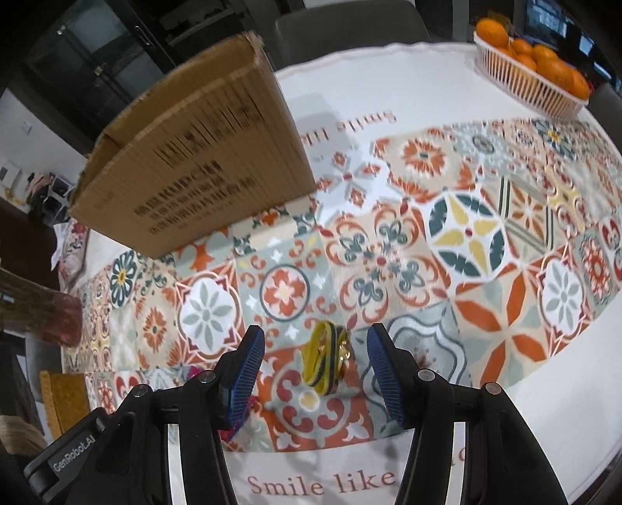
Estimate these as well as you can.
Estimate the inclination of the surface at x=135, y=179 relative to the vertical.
1 deg
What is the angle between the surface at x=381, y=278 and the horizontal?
0 deg
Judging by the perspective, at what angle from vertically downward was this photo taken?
26 deg
